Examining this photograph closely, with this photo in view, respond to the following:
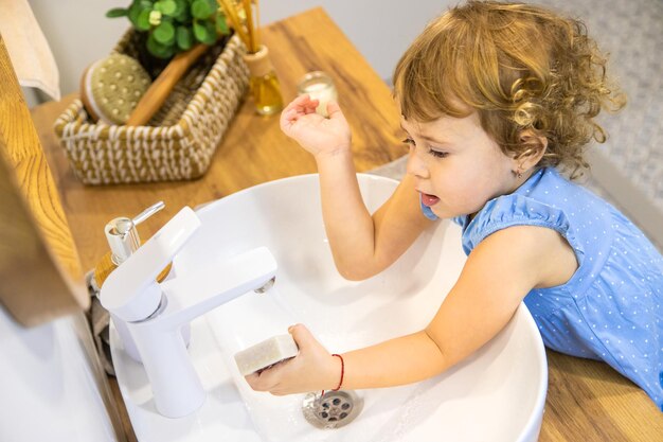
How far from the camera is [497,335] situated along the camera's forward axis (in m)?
0.84

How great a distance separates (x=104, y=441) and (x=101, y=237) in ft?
1.70

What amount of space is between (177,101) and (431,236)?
1.91 feet

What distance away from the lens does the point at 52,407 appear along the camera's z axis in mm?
568

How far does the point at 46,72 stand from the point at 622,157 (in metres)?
1.77

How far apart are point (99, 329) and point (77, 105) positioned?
429mm

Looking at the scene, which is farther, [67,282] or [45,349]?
[45,349]

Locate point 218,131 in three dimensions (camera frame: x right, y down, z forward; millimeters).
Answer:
(-196, -155, 1304)

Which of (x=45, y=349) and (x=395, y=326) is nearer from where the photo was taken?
(x=45, y=349)

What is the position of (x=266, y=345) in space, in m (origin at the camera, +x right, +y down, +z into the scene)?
(-0.06, 0.12, 0.75)

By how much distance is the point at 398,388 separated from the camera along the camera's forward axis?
90cm

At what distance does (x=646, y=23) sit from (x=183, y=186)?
6.95 ft

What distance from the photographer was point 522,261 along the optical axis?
0.84 meters

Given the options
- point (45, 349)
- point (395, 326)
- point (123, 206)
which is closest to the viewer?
point (45, 349)

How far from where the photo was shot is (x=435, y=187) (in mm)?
887

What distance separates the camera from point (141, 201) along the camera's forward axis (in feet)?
4.11

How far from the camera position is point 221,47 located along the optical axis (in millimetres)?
1375

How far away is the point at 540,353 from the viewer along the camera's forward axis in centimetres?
76

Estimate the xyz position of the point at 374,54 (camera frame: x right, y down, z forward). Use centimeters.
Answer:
(15, -58, 260)

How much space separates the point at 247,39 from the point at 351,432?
0.73m

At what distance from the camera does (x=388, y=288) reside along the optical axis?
1.03 m

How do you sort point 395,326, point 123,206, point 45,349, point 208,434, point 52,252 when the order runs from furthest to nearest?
point 123,206, point 395,326, point 208,434, point 45,349, point 52,252

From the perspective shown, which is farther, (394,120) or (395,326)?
(394,120)
